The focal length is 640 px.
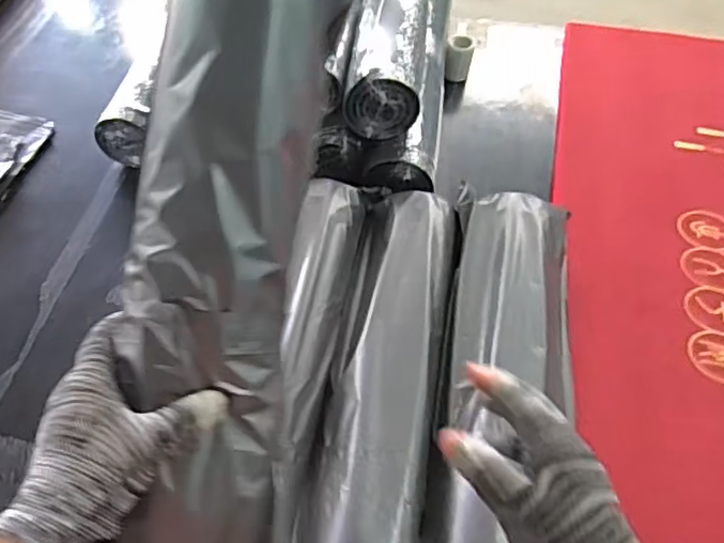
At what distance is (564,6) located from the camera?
8.828 ft

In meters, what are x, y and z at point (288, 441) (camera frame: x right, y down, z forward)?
(-0.077, 0.168, 0.631)

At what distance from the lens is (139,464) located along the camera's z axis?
0.340 m

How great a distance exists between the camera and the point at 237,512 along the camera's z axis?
1.281 feet

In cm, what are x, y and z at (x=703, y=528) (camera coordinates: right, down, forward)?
(32.1, 25.1, 70.5)

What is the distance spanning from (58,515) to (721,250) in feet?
2.878

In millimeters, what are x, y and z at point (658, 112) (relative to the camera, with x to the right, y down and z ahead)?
(436, -243, 1093)

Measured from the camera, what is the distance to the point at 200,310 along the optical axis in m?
0.381

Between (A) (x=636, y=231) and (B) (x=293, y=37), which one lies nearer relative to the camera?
(B) (x=293, y=37)

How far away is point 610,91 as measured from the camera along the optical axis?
1.118 meters

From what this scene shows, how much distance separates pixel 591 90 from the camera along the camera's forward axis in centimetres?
111.8

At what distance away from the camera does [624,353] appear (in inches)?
32.98

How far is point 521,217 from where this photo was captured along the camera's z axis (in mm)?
818

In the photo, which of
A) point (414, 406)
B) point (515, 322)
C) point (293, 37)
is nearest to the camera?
point (293, 37)

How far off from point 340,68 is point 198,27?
48.0 cm

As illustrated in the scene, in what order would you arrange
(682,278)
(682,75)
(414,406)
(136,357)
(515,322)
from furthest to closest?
(682,75) > (682,278) > (515,322) > (414,406) > (136,357)

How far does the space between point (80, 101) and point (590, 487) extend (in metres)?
0.920

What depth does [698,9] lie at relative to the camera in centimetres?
256.8

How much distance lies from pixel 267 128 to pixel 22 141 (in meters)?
0.702

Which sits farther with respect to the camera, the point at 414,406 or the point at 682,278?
the point at 682,278

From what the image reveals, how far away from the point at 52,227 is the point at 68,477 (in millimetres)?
652

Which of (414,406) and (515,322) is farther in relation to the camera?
(515,322)

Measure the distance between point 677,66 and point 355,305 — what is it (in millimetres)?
707
